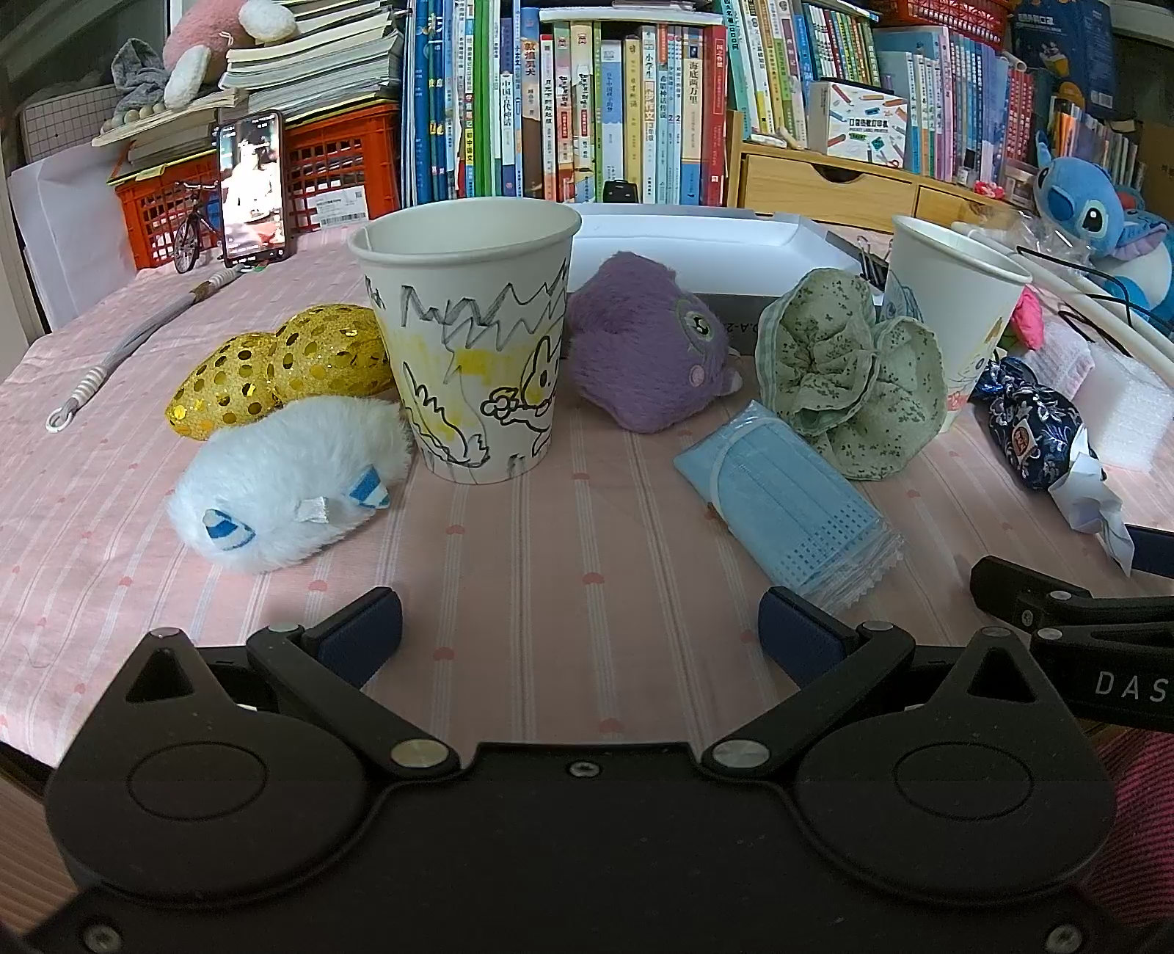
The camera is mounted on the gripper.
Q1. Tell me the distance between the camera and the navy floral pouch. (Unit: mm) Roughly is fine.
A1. 191

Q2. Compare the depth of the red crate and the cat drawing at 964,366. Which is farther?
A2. red crate

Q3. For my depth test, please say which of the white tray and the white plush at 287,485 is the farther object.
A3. white tray

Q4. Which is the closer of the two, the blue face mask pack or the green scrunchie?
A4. blue face mask pack

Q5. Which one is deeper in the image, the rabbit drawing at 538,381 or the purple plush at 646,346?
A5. purple plush

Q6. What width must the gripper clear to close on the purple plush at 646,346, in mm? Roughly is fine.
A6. 71

